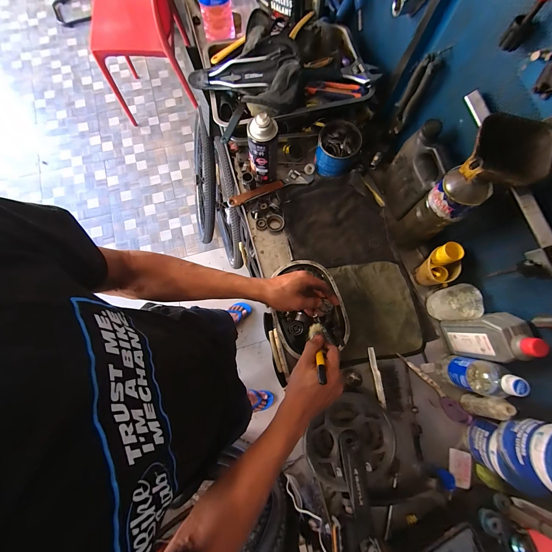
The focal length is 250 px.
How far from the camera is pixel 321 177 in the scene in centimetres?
65.9

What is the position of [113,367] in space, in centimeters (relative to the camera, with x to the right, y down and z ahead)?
(-14.4, 8.1, 21.8)

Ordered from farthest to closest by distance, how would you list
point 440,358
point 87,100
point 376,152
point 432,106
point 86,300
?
point 87,100 > point 376,152 > point 440,358 > point 432,106 > point 86,300

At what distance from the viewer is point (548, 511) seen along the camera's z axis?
0.41 m

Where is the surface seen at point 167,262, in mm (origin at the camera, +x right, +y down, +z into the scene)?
(-178, -22, 404)

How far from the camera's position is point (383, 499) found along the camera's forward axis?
0.46 meters

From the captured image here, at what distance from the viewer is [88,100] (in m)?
1.69

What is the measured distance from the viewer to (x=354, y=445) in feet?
1.54

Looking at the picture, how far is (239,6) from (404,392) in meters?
1.07

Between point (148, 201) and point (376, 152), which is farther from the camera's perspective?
point (148, 201)

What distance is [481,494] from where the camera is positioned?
48.6 cm

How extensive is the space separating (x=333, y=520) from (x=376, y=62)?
38.53 inches

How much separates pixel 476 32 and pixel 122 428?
711mm

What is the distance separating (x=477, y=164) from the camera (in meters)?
0.32

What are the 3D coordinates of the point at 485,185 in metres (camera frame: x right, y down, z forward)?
(0.328, -0.141, 0.386)

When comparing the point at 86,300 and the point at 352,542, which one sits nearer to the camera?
the point at 86,300

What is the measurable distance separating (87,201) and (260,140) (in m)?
1.50

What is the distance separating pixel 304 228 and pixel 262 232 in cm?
10.7

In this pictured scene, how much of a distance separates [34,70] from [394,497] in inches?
119.56

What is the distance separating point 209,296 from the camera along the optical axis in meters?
0.43

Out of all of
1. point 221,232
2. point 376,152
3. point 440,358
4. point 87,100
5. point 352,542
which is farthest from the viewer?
point 87,100

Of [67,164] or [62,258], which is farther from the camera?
[67,164]

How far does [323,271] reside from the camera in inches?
22.33
